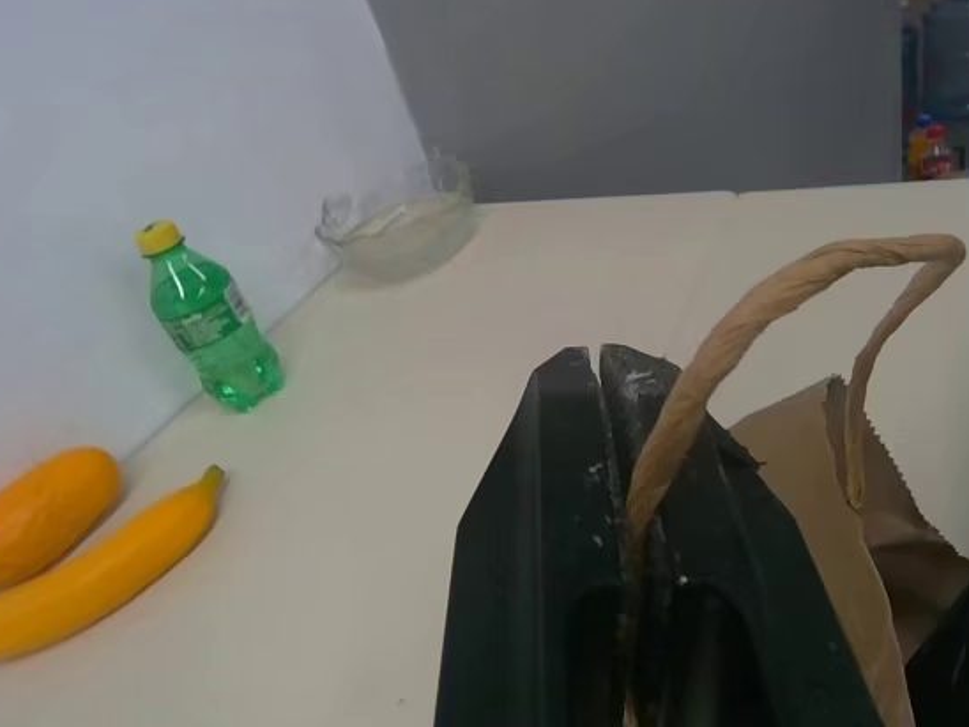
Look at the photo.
Question: Printed on a clear overhead transparency and flipped over, which side of the bag handle would the green bottle seen at <200, 310> show up on, left or right?
Answer: right

Question: Assuming identical actual sizes, which would cover more pixels: the bag handle or the green bottle seen at <200, 310>?
Answer: the bag handle

Question: With pixel x growing to the right, is the x of the green bottle seen at <200, 310> minus the x of the bag handle negative or positive?
Answer: negative

